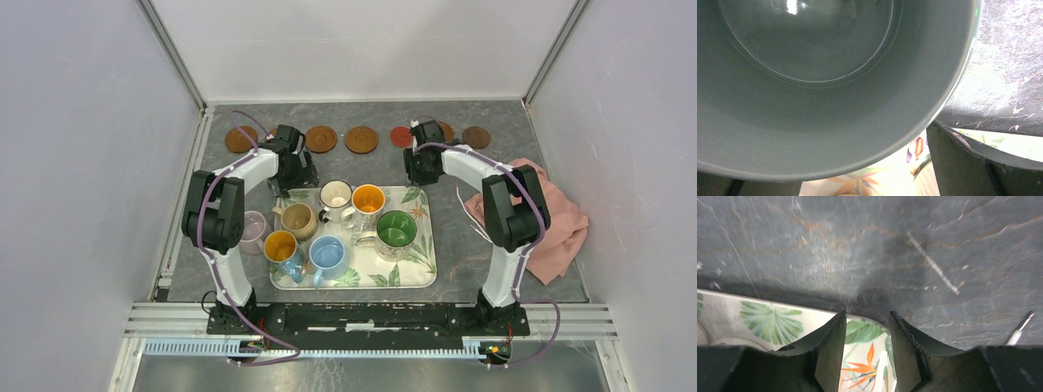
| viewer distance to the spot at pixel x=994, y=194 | 6.7 centimetres |
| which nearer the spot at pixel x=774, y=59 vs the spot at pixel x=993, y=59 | the spot at pixel x=774, y=59 |
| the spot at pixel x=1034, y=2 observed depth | 13.6 centimetres |
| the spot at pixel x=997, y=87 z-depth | 17.1 centimetres |
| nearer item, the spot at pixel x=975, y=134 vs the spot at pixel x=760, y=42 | the spot at pixel x=760, y=42 |
